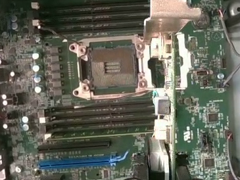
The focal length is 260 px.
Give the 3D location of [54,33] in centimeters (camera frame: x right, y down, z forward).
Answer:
(-7.9, -6.9, 32.6)

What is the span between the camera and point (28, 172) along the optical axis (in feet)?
1.123

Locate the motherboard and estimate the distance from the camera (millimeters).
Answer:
(206,92), 318 millimeters

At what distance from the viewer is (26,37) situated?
1.088ft

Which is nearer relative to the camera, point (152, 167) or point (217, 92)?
point (152, 167)

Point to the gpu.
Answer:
[162, 118]

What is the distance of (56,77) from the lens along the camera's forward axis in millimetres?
328

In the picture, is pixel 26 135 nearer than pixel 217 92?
No

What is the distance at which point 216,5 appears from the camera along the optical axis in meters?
0.311

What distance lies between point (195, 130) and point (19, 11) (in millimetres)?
264

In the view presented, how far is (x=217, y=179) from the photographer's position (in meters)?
0.323

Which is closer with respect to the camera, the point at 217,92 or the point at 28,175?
the point at 217,92

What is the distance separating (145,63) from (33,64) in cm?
13.9

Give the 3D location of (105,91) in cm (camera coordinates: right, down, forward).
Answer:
(-1.7, 0.2, 32.6)

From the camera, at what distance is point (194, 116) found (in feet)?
1.054

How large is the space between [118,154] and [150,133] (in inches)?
1.94

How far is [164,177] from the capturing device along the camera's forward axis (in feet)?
0.427

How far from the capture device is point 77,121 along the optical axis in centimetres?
32.9

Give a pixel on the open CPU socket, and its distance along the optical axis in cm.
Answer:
(111,66), 32.3 cm

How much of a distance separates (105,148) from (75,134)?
41 mm
